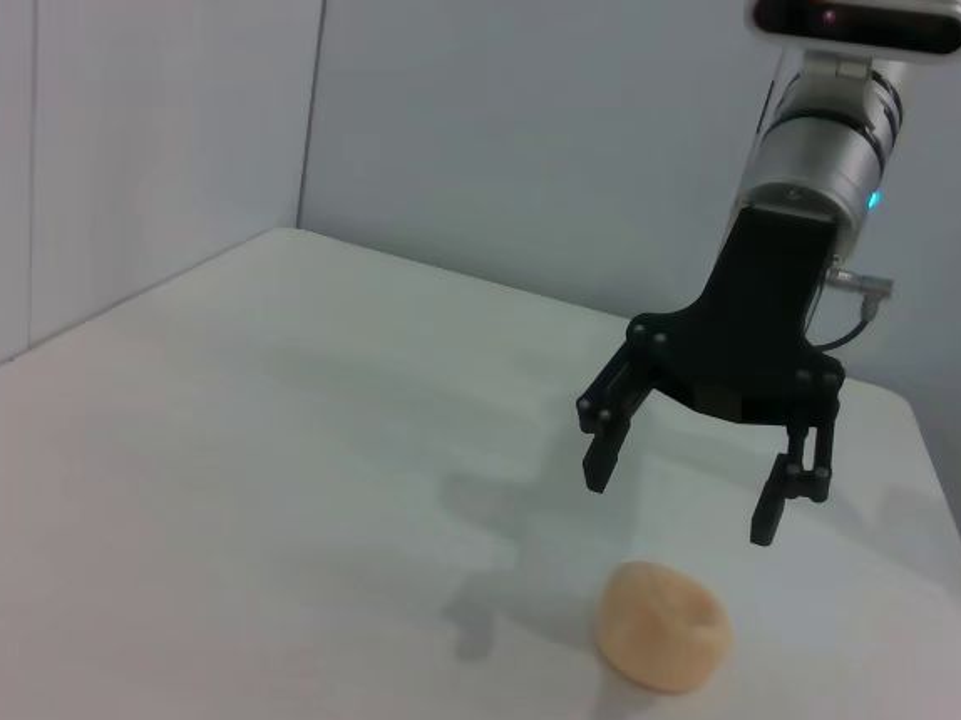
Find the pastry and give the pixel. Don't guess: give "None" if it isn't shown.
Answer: (662, 627)
